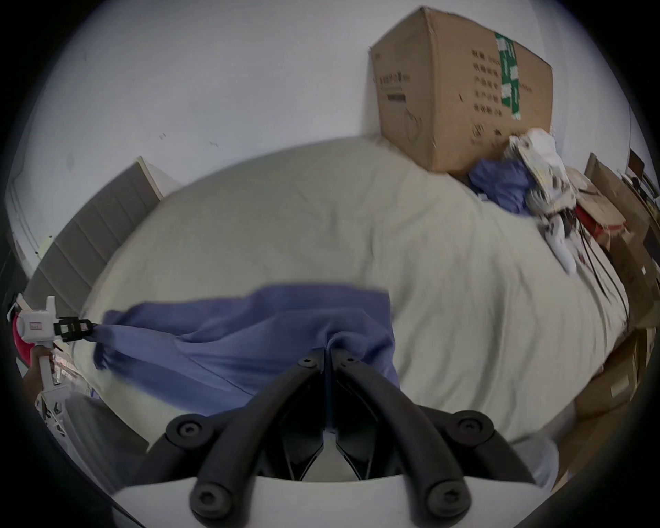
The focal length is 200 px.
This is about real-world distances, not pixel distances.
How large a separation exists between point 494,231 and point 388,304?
0.880 ft

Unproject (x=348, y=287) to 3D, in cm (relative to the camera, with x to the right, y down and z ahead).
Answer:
(2.4, 3.0, 25.9)

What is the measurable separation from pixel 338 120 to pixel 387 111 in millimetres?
285

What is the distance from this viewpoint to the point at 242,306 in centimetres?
25.7

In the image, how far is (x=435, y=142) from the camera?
16.12 inches

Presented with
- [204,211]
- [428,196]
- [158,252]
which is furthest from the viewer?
[204,211]

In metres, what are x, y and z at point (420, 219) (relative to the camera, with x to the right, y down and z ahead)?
(0.167, -0.083, 0.330)

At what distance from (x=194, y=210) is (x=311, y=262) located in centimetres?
59.5

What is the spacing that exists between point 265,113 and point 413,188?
89.2cm

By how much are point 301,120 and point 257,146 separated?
28.7cm

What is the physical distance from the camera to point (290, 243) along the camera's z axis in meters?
0.34

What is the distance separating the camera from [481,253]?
25.5cm

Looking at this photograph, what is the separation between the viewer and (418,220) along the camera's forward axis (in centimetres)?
33.2

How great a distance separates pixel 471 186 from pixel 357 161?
0.36 meters

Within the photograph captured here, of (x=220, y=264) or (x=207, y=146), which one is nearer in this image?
(x=220, y=264)

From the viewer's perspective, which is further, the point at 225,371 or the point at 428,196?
the point at 428,196

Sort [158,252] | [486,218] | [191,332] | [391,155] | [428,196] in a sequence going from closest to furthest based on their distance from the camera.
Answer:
[191,332] → [486,218] → [428,196] → [158,252] → [391,155]

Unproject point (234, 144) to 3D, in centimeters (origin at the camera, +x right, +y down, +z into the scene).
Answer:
(-54.3, -68.3, 88.5)

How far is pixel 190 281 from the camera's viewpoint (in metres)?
0.33

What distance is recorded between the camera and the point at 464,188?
1.292 ft

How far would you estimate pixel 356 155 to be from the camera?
0.63 metres

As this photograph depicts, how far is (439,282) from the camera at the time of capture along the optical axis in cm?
23.9

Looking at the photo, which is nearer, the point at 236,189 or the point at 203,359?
the point at 203,359
